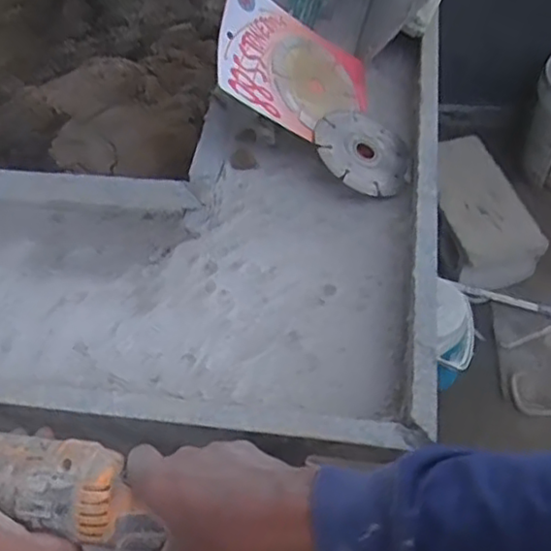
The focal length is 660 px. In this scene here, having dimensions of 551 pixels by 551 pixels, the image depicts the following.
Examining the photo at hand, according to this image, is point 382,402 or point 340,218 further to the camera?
point 340,218

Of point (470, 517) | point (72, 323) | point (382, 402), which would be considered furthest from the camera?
point (72, 323)

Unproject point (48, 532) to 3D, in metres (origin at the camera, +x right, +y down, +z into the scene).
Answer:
(-0.146, 0.165, 0.430)

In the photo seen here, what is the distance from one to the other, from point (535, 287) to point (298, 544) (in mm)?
1276

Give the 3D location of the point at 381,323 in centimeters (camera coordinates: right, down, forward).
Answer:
(8.6, 3.9, 54.1)

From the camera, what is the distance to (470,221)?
1.476 m

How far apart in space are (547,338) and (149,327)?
45.24 inches

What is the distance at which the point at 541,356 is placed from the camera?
144.3 centimetres

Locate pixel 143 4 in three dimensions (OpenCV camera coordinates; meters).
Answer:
(-0.158, -0.324, 0.775)

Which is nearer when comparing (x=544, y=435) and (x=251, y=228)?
(x=251, y=228)

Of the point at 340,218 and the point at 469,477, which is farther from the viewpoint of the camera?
the point at 340,218

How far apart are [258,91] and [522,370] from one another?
109.3 cm

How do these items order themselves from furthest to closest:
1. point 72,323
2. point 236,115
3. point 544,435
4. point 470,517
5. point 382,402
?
point 544,435 → point 236,115 → point 72,323 → point 382,402 → point 470,517

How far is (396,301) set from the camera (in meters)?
0.552

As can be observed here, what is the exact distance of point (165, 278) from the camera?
1.878 ft

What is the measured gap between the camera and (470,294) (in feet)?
4.997

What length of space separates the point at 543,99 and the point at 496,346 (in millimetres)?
589

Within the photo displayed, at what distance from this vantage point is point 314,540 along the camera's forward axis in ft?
1.225

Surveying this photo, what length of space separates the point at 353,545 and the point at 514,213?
1.257m

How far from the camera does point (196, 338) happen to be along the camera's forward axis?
543 millimetres

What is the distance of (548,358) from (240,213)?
106.4cm

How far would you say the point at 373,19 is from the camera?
2.513ft

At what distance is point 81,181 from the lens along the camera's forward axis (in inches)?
23.88
